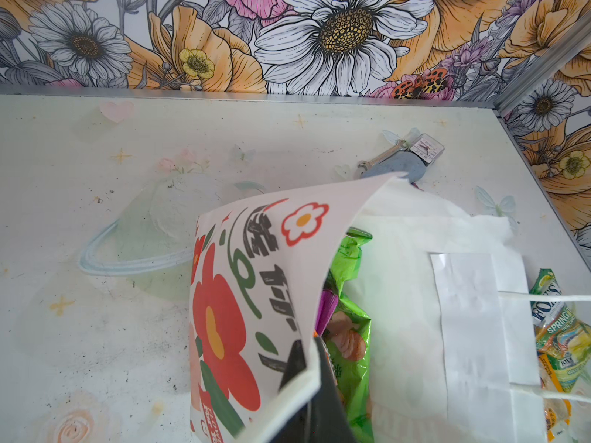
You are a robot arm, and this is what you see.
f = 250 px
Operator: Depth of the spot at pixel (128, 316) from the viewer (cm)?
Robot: 34.1
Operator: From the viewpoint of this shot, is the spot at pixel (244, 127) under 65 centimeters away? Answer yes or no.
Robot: yes
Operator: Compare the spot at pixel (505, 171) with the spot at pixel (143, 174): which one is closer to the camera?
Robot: spot at pixel (143, 174)
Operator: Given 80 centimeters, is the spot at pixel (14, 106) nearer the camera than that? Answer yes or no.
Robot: yes
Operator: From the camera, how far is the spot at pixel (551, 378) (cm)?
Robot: 39.3
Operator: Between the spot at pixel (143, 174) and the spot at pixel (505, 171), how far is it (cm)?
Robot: 78.4
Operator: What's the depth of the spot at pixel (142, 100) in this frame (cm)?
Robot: 47.2
